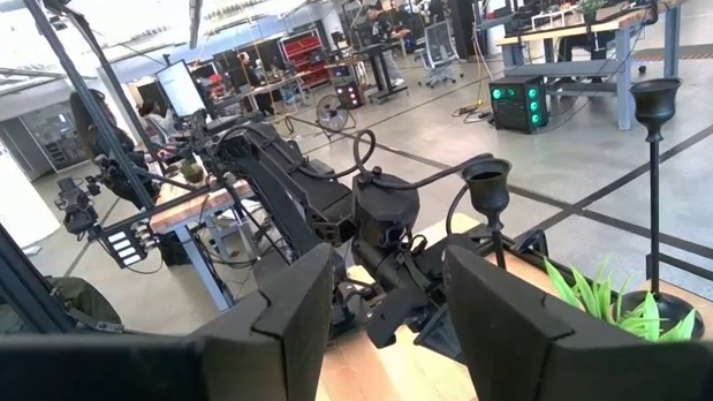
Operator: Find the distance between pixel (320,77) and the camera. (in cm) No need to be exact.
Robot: About 538 centimetres
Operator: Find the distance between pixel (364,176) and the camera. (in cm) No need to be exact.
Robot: About 43 centimetres
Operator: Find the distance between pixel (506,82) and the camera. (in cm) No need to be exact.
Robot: About 349 centimetres
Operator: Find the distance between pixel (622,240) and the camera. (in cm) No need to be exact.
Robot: About 190 centimetres
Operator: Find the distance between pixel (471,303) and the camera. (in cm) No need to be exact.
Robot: About 9 centimetres
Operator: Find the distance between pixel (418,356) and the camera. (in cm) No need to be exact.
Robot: About 60 centimetres
